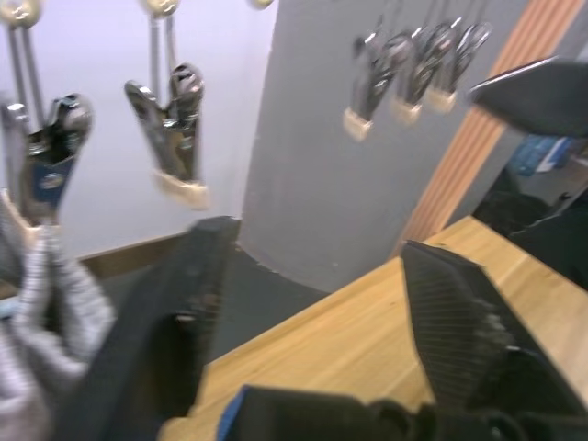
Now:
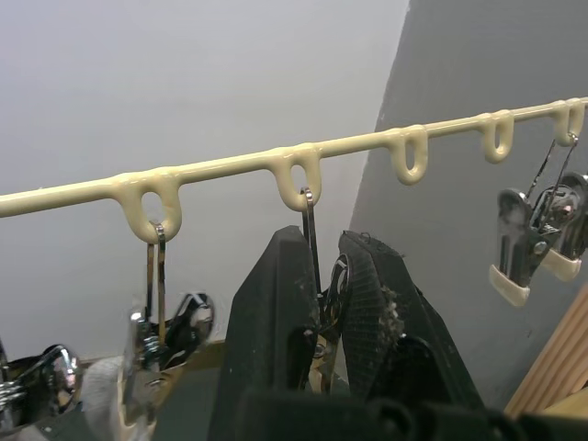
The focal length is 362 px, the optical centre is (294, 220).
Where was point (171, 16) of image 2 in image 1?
out of view
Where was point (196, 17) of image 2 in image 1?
out of view
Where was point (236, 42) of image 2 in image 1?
out of view
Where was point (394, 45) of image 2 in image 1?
out of view
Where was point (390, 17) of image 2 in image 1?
out of view
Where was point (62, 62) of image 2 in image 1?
out of view
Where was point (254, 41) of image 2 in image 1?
out of view
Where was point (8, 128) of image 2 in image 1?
out of view
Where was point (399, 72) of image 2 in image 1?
out of view
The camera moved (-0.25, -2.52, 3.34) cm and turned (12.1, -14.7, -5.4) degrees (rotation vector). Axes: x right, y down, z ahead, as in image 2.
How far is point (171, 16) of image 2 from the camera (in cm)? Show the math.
Match in image 1: out of view, so can't triangulate
Estimated depth: about 63.8 cm
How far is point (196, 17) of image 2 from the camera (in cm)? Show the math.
Match in image 1: out of view, so can't triangulate
Estimated depth: about 65.5 cm
